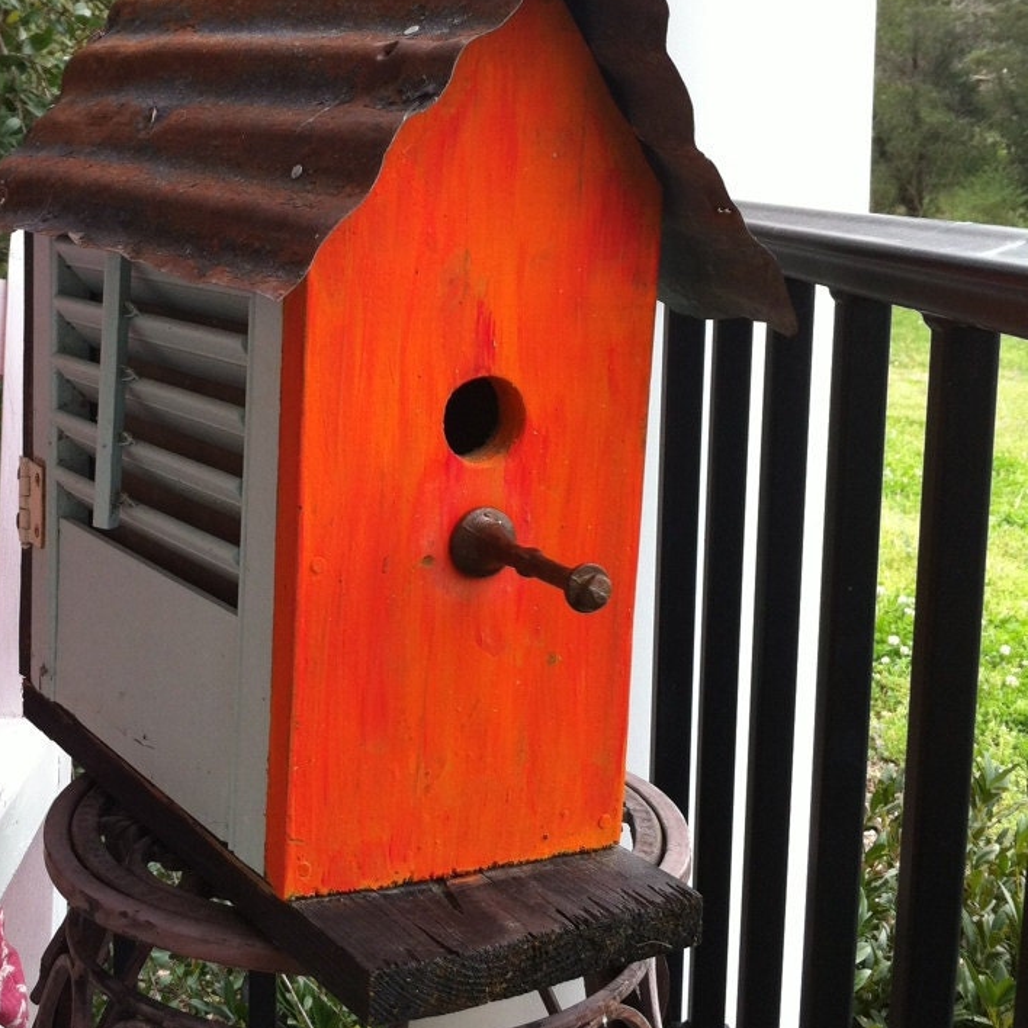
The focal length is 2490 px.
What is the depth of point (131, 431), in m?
1.312
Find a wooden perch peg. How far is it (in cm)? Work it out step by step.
Position in the image: (504, 549)
Edge pixels: (453, 529), (610, 596)
Span in pixels = sqrt((610 - 453)**2 + (596 - 529)**2) = 171 px
Real span ~ 8.0 cm
Depth = focal length * real span / span in pixels = 2490 * 8.0 / 171 = 116.5 cm
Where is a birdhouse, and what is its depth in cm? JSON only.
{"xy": [359, 395], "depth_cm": 113.7}
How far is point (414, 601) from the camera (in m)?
1.162
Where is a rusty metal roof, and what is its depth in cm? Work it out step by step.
Position in the image: (330, 96)
Edge pixels: (31, 129), (686, 96)
Span in pixels = sqrt((686 - 31)**2 + (129 - 96)**2) = 656 px
Real span ~ 30.8 cm
Depth = focal length * real span / span in pixels = 2490 * 30.8 / 656 = 116.9 cm
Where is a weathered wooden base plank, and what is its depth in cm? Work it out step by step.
Position in the image: (424, 918)
Edge pixels: (29, 715), (696, 941)
Span in pixels = sqrt((696 - 29)**2 + (941 - 715)**2) = 704 px
Real span ~ 32.4 cm
Depth = focal length * real span / span in pixels = 2490 * 32.4 / 704 = 114.6 cm
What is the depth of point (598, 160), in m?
1.197
